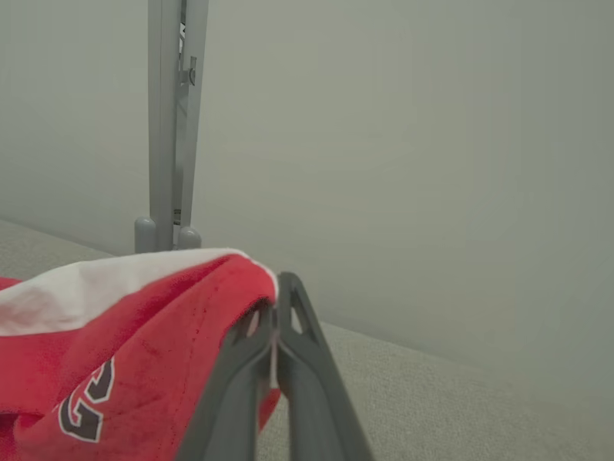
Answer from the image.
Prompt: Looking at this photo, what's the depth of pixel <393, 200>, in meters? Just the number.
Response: 0.552

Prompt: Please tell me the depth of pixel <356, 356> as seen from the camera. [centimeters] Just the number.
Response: 31.1

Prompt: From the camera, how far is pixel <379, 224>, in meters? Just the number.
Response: 0.576

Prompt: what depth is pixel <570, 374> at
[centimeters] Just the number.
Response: 65.3

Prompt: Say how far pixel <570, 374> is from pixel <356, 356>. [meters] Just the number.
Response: 0.531

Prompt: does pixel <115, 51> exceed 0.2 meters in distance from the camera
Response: Yep

